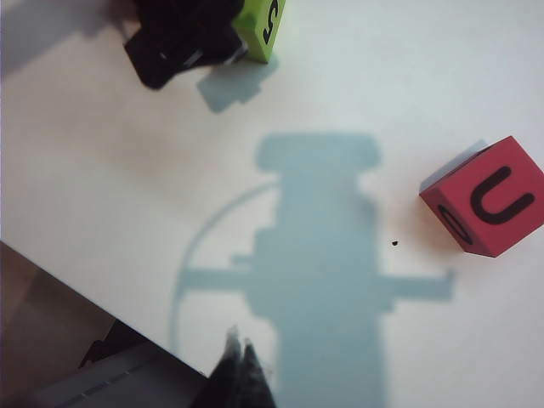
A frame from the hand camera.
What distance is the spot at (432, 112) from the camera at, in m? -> 0.276m
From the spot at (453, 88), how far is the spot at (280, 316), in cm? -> 20.5cm
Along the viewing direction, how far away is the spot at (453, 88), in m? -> 0.275m
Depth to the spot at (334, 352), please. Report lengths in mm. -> 274mm
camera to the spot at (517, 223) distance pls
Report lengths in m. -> 0.218m
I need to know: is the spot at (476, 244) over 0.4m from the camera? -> No
